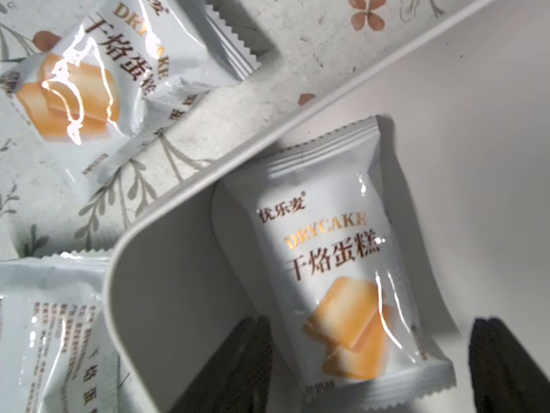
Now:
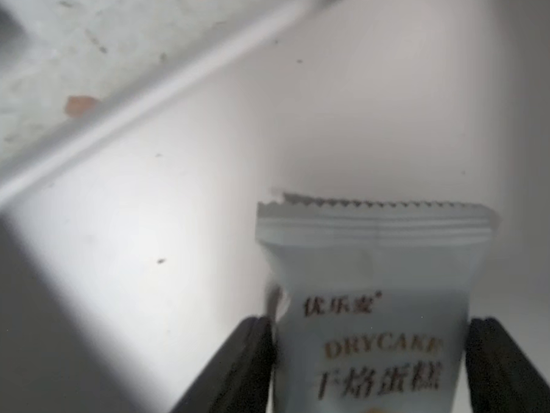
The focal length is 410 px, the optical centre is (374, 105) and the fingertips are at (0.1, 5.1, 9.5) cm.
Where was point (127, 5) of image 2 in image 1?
[336, 38]
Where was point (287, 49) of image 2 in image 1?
[453, 48]
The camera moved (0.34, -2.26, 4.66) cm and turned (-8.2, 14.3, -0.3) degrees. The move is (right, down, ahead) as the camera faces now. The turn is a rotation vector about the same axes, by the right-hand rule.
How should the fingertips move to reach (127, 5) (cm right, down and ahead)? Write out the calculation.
Match in image 1: (336, 38)
Lens distortion: small
Corrected for the turn = (336, 38) rotated by (8.2, -14.3, 0.3) degrees = (225, -31)
Disparity in x = 225 - 127 = 98 px
Pixels from centre = 225 - 374 = -149 px
Depth = (focal length * move right - pixels from centre * move ahead) / disparity = (410 * 0.34 - (-149) * 4.66) / 98 = (139.4 - (-694.34)) / 98 = 833.74 / 98 = 8.5 cm
Right of the camera ≈ -5.1 cm
Down from the camera ≈ -1.9 cm
From the fingertips = (right, down, depth) - fingertips = (-5.1, -1.9, 8.5) - (0.1, 5.1, 9.5) = (-5.2, -7.0, -1.0) cm
Is that point where the fingertips would close? no
